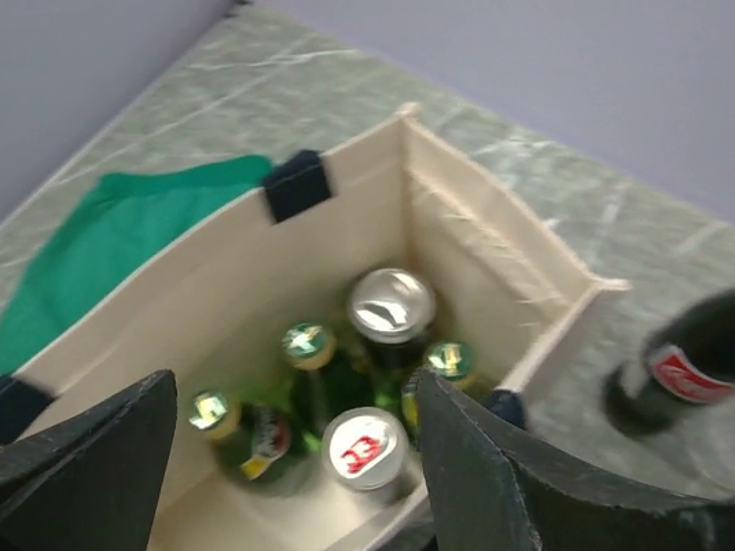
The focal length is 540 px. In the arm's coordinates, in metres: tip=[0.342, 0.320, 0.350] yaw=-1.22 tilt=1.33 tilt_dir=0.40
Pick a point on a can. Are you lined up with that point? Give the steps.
Can: pixel (367, 455)
Going straight down, the gripper lands at: (364, 488)
Offset right in the image ≈ 0.002 m
Offset up in the image ≈ 0.020 m
Image right, in the arm's axes = (cos(yaw), sin(yaw)) = (cos(-1.22), sin(-1.22)) = (0.344, -0.939)
Image up, in the arm's axes = (-sin(yaw), cos(yaw)) = (0.939, 0.344)
Move = offset right * image right + offset up * image up = 0.002 * (0.344, -0.939) + 0.020 * (0.939, 0.344) = (0.019, 0.005) m
New position = tip + move = (0.342, 0.320) + (0.019, 0.005) = (0.361, 0.325) m
Length of the move = sqrt(0.019^2 + 0.005^2) = 0.01965 m
Lined up (within 0.02 m)? 0.01965 < 0.02, so yes
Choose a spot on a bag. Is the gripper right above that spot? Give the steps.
Bag: pixel (206, 311)
Going straight down, the gripper lands at: (364, 488)
Offset right in the image ≈ -0.087 m
Offset up in the image ≈ 0.095 m
Image right, in the arm's axes = (cos(yaw), sin(yaw)) = (cos(-1.22), sin(-1.22)) = (0.344, -0.939)
Image up, in the arm's axes = (-sin(yaw), cos(yaw)) = (0.939, 0.344)
Move = offset right * image right + offset up * image up = -0.087 * (0.344, -0.939) + 0.095 * (0.939, 0.344) = (0.059, 0.114) m
New position = tip + move = (0.342, 0.320) + (0.059, 0.114) = (0.401, 0.434) m
Length of the move = sqrt(0.059^2 + 0.114^2) = 0.128 m
Lined up (within 0.02 m)? 0.128 >= 0.02, so no
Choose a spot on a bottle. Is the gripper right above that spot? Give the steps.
Bottle: pixel (684, 370)
Going straight down, the gripper lands at: (364, 488)
Offset right in the image ≈ 0.194 m
Offset up in the image ≈ 0.063 m
Image right, in the arm's axes = (cos(yaw), sin(yaw)) = (cos(-1.22), sin(-1.22)) = (0.344, -0.939)
Image up, in the arm's axes = (-sin(yaw), cos(yaw)) = (0.939, 0.344)
Move = offset right * image right + offset up * image up = 0.194 * (0.344, -0.939) + 0.063 * (0.939, 0.344) = (0.126, -0.160) m
New position = tip + move = (0.342, 0.320) + (0.126, -0.160) = (0.468, 0.160) m
Length of the move = sqrt(0.126^2 + (-0.160)^2) = 0.204 m
Lined up (within 0.02 m)? 0.204 >= 0.02, so no
